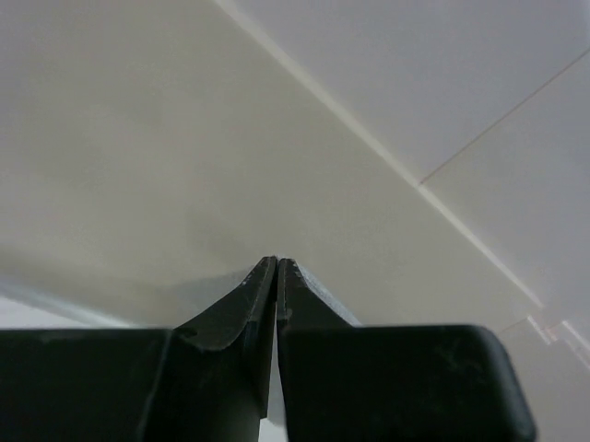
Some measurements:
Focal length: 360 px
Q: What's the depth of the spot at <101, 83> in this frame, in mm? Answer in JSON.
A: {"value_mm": 419}
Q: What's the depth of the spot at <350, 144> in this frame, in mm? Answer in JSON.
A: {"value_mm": 505}
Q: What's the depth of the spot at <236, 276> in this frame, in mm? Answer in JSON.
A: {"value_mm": 658}
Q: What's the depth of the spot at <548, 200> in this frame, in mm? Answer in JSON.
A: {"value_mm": 605}
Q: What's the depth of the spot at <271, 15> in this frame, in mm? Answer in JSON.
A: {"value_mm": 396}
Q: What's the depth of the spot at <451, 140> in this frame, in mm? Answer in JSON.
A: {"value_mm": 522}
